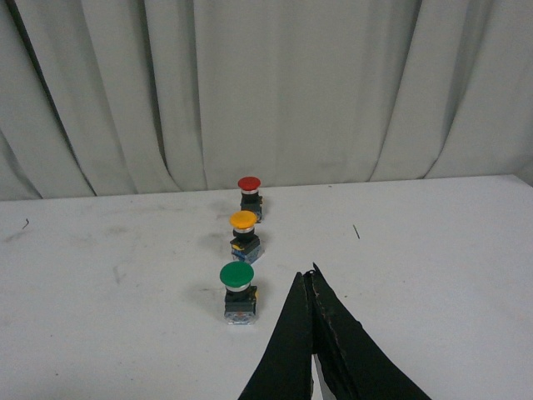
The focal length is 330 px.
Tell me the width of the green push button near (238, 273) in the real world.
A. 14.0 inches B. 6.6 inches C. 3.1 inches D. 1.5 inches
D.
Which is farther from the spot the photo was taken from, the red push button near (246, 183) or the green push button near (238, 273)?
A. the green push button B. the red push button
B.
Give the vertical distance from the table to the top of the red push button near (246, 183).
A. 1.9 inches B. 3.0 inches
B.
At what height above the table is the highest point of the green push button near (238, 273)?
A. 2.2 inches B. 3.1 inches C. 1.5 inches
B.
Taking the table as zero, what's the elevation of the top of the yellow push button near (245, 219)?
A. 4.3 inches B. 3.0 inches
B.
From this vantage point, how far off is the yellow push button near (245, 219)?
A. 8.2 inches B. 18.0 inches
B.
